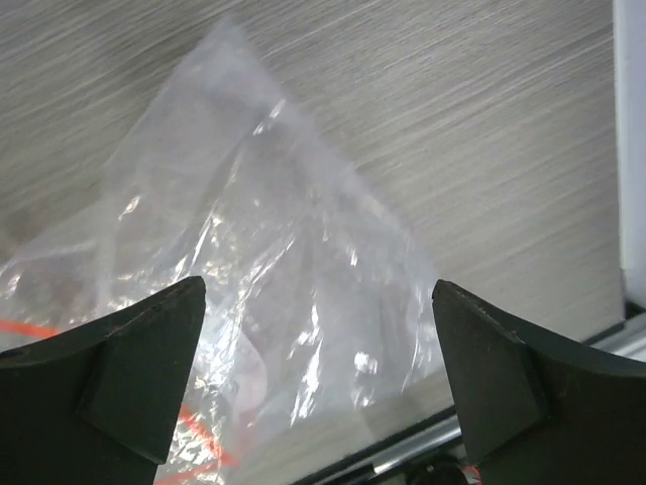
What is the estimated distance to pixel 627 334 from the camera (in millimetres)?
440

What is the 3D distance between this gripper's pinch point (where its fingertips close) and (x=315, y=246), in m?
0.16

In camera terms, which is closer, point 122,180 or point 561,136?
point 122,180

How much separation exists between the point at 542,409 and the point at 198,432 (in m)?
0.35

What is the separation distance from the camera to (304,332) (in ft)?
1.11

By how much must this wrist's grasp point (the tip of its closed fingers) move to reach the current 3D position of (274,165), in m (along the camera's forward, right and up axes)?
(0.125, -0.032, 0.071)

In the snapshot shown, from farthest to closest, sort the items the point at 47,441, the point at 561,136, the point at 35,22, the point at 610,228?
1. the point at 610,228
2. the point at 561,136
3. the point at 35,22
4. the point at 47,441

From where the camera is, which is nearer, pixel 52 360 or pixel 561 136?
pixel 52 360

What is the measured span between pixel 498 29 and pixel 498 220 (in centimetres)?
14.6

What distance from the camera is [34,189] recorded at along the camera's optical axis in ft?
0.81

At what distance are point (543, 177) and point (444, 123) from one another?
4.20 inches

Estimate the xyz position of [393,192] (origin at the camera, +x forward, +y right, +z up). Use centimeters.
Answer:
(30.2, 5.2, 3.8)

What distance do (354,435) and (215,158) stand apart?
31.1cm

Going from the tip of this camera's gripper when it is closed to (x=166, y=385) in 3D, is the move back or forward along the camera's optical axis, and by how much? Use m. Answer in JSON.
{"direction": "back", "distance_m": 0.035}

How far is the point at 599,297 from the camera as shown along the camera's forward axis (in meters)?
0.40

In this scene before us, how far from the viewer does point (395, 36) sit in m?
0.26

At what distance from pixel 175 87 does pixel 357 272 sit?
0.19 metres

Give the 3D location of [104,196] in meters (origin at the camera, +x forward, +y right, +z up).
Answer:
(0.258, -0.145, 0.030)

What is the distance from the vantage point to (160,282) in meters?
0.29

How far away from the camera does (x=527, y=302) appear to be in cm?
38.1

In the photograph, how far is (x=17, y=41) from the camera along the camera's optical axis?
216mm

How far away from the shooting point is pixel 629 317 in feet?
1.40

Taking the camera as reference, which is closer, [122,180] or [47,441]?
[47,441]

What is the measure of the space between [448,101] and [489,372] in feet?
0.76

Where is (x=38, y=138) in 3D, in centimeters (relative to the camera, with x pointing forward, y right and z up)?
(23.7, -17.3, 6.2)

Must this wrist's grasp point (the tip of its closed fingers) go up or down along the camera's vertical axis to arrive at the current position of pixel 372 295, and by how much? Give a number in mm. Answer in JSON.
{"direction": "down", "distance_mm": 28}

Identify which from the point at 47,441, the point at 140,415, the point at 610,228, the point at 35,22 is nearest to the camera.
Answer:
the point at 47,441
